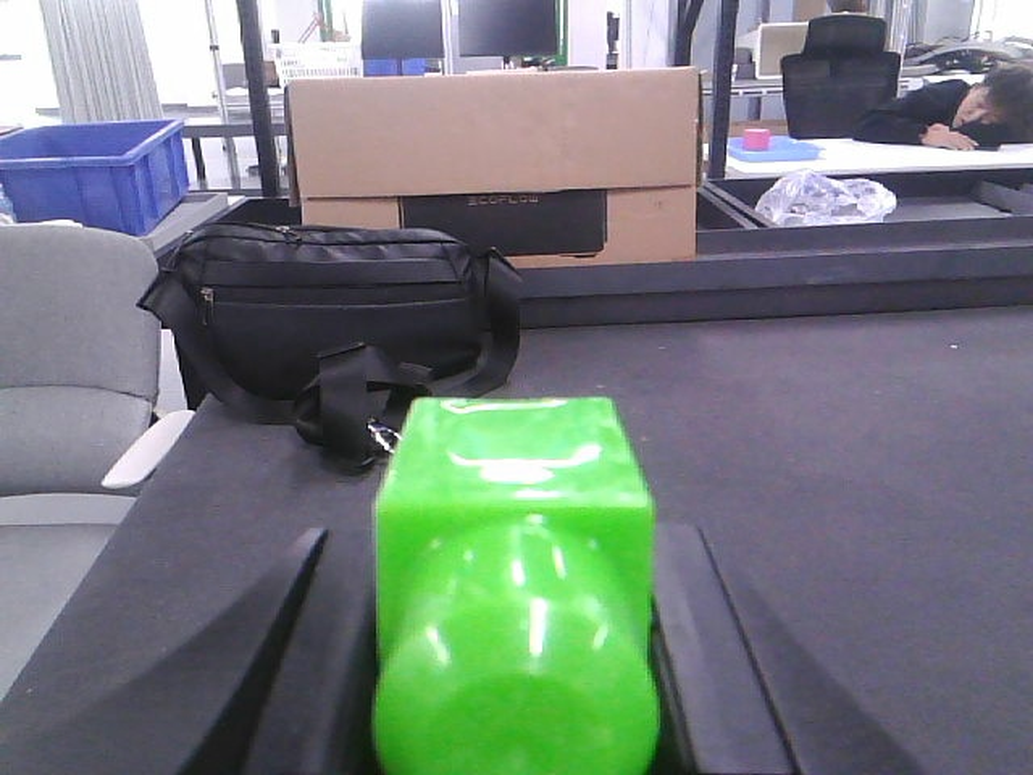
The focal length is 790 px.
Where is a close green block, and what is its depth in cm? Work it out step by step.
Location: (514, 504)
Edge pixels: (378, 586), (651, 586)
Apparent span = 651 - 378 = 273 px
Real span ≈ 2.9 cm
Depth = focal length * real span / apparent span = 790 * 2.9 / 273 = 8.4 cm
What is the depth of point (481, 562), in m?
0.081
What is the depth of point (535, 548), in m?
0.082
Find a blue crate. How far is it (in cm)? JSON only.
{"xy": [113, 176], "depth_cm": 141.2}
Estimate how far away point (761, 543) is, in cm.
55.3
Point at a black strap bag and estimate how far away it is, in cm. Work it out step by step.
Location: (317, 330)
Edge pixels: (177, 341), (515, 352)
Apparent span = sqrt((515 - 177)^2 + (352 - 341)^2) = 338 px
Real span ≈ 32.4 cm
Depth = focal length * real span / apparent span = 790 * 32.4 / 338 = 75.7 cm
